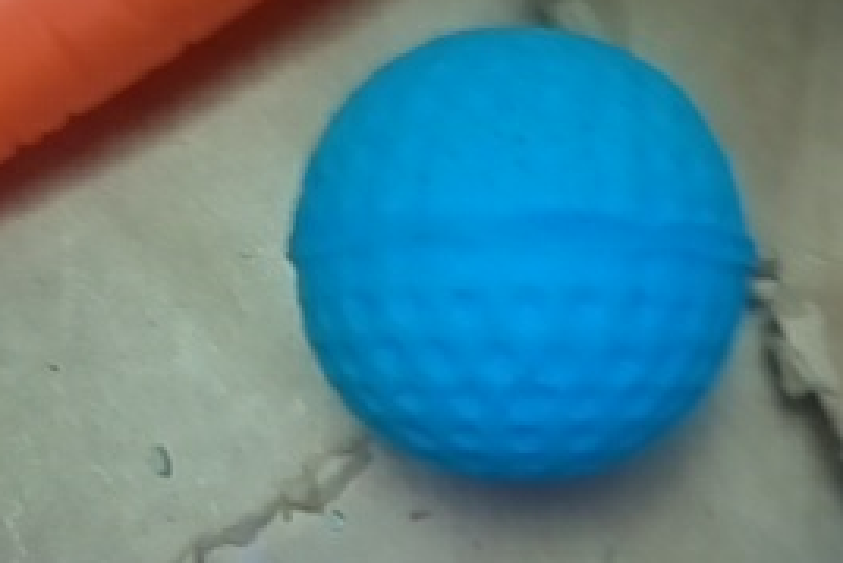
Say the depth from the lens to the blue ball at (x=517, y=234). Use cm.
roughly 7.5 cm
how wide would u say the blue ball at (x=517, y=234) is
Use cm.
roughly 3.7 cm
